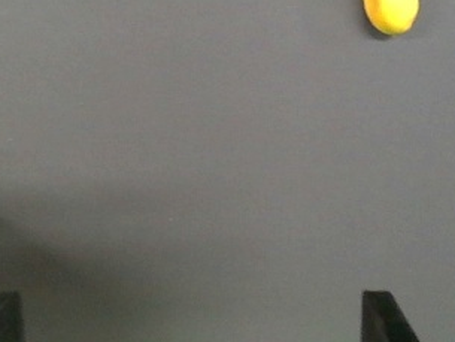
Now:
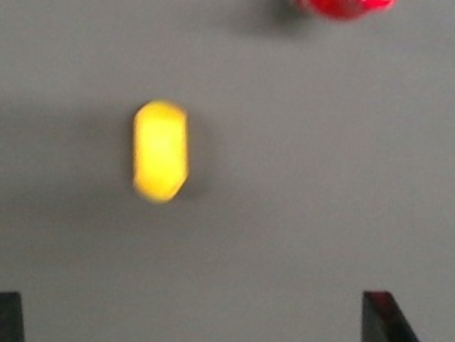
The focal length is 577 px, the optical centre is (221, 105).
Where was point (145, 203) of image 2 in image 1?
[383, 37]
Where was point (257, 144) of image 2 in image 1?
out of view
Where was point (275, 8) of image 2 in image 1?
out of view
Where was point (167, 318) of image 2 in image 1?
[414, 147]
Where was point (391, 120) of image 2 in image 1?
out of view
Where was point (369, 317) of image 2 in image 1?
on the gripper
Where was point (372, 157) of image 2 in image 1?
out of view
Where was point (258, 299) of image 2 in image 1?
out of view
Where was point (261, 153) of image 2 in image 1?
out of view
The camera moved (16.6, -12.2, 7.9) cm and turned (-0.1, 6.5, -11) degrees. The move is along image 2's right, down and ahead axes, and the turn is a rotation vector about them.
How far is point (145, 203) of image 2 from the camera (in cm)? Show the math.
In image 1: (383, 37)
Lens distortion: small
Corrected for the turn = (383, 37) rotated by (0.1, -6.5, 11) degrees = (324, 63)
Shift in x = 324 - 145 = 179 px
Pixels from centre = 324 - 221 = 103 px
Depth = (focal length * move right - pixels from centre * move ahead) / shift = (577 * 16.6 - 103 * 7.9) / 179 = (9578.2 - 813.7) / 179 = 8764.5 / 179 = 49.0 cm
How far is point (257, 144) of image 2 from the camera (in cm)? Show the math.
In image 1: out of view, so can't triangulate
Depth by eye: about 48.9 cm
